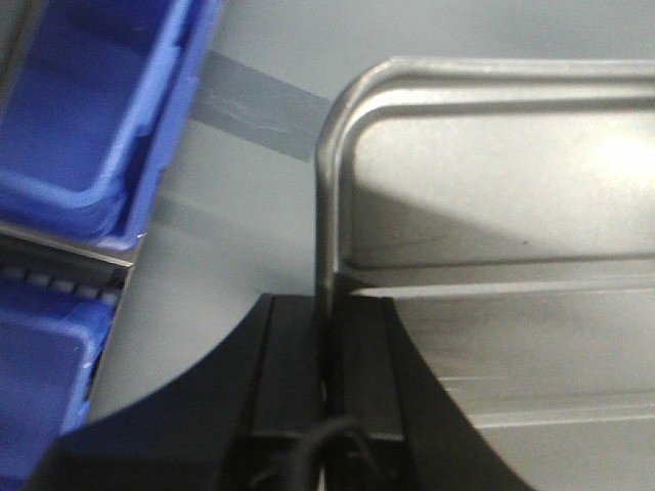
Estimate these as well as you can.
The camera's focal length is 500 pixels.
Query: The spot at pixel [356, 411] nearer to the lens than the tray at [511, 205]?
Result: yes
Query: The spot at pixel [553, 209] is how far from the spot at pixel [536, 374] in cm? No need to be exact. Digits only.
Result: 6
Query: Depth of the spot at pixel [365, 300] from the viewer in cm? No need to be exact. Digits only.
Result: 11
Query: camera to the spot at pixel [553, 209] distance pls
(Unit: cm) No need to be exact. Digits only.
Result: 15
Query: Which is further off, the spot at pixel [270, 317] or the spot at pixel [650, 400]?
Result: spot at pixel [650, 400]
